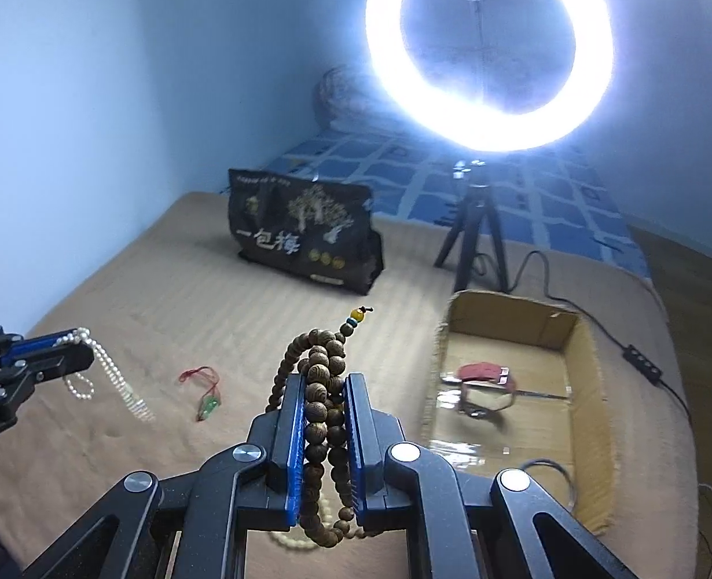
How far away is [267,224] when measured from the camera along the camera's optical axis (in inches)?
19.63

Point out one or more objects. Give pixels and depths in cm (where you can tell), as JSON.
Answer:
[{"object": "green pendant", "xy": [208, 407], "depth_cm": 34.0}, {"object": "open cardboard box", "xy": [590, 417], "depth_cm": 27.9}, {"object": "brown wooden bead necklace", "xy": [318, 365]}, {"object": "pearls", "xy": [113, 377]}, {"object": "cable", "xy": [639, 359]}]

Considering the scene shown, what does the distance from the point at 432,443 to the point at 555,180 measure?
35.27 inches

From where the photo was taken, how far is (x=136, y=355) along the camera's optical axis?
15.38 inches

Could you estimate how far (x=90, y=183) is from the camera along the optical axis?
487 millimetres

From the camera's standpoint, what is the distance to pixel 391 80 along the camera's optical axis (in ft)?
1.141

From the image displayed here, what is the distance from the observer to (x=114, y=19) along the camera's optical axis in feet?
1.289

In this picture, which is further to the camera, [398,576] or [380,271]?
[380,271]

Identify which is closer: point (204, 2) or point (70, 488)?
point (70, 488)

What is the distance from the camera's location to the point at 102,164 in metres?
0.499

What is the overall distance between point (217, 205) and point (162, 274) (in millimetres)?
229

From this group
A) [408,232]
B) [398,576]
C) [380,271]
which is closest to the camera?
[398,576]

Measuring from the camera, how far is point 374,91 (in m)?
1.034

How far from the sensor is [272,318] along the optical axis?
0.448 metres

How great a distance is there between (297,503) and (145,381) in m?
0.382

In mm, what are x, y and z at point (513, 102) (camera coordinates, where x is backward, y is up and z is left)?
(-300, 187, -163)

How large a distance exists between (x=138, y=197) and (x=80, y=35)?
0.359 meters

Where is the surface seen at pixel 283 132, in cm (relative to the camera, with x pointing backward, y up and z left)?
(-101.0, 48.7, 21.7)
